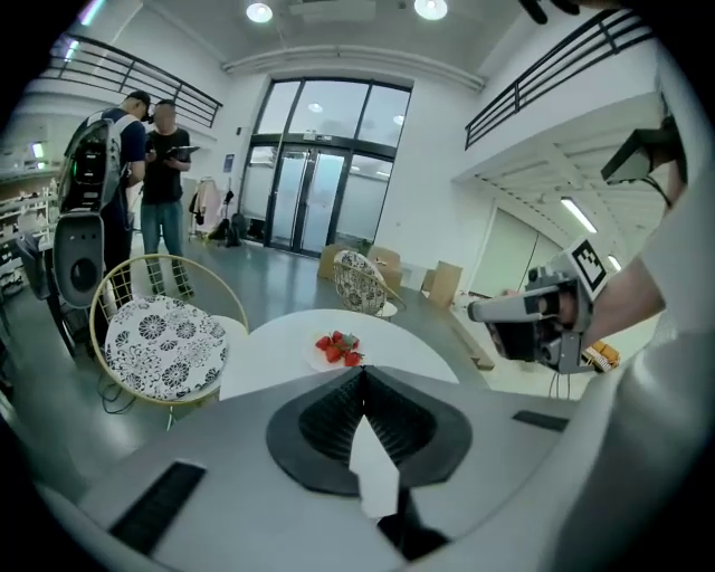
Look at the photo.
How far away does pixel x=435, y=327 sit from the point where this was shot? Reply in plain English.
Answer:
The camera is separated from pixel x=435, y=327 by 2192 mm.
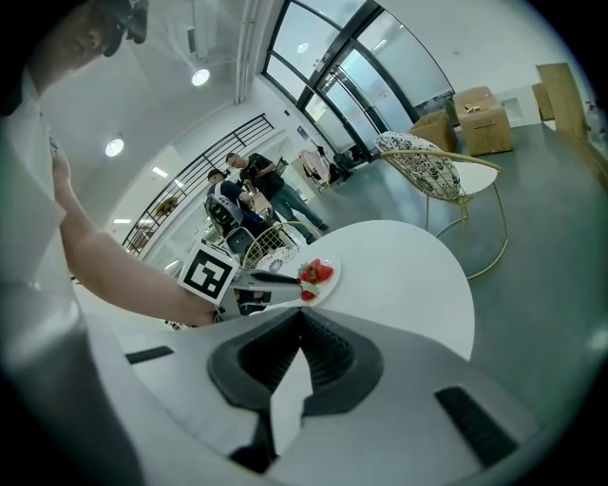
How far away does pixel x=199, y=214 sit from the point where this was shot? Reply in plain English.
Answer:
The camera is separated from pixel x=199, y=214 by 3800 mm.
